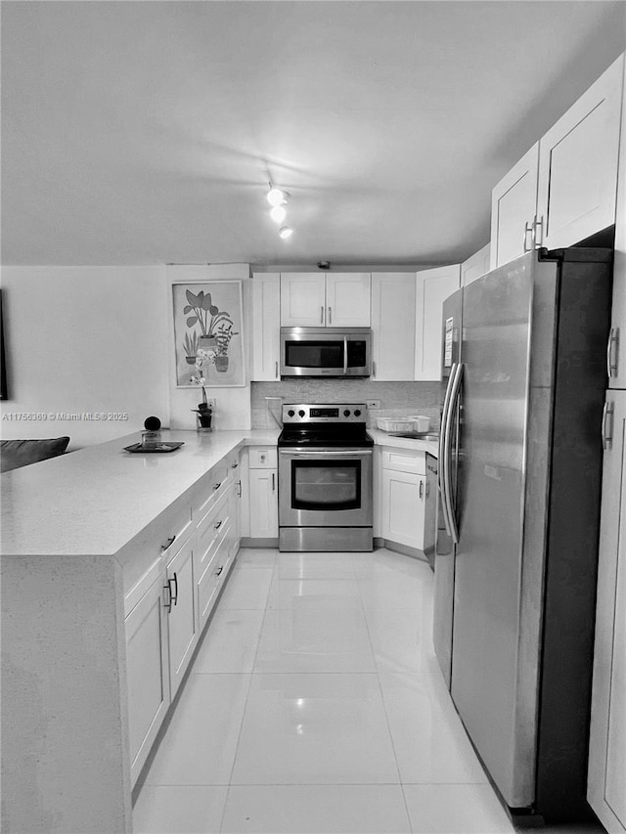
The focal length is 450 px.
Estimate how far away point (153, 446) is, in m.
2.875
